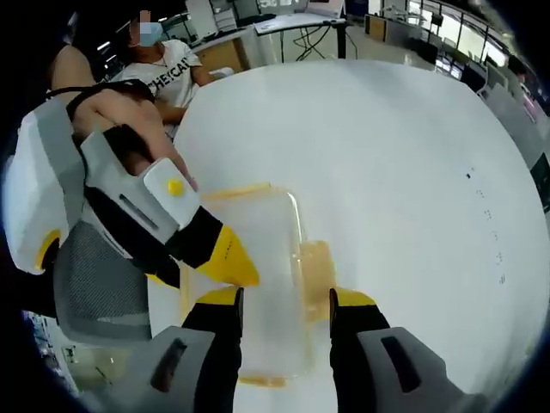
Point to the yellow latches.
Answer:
(315, 271)

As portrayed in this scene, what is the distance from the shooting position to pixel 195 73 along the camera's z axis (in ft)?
1.918

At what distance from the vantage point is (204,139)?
0.322m

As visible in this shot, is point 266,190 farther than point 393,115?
No

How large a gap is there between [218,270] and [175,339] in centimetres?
4.8

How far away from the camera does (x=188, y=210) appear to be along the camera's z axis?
0.242 ft

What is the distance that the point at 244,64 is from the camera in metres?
1.546

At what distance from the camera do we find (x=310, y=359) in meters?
0.153

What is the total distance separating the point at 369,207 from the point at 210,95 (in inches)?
19.30

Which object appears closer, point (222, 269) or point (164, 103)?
point (222, 269)

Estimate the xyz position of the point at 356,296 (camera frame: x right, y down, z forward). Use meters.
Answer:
(0.043, 0.050, 0.091)

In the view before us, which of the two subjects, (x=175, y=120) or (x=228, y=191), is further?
(x=175, y=120)

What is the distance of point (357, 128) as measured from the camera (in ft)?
0.893

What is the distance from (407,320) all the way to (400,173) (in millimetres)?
203

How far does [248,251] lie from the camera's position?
218 mm

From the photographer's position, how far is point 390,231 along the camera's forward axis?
197mm

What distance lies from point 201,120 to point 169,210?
0.384 metres

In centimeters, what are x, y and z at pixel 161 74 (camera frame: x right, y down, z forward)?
(-48.6, -55.0, 46.2)
